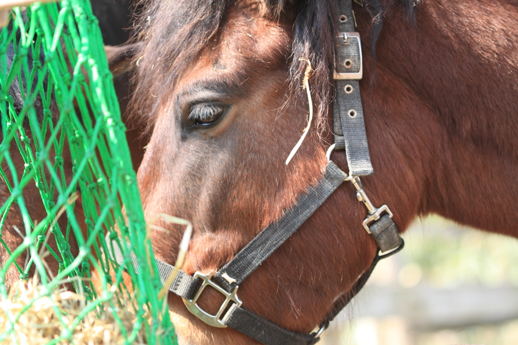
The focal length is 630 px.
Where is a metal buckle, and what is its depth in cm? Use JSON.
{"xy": [223, 306], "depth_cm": 67.7}
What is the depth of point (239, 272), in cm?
67.5
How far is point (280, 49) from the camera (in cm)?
67.6
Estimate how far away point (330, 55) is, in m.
0.674
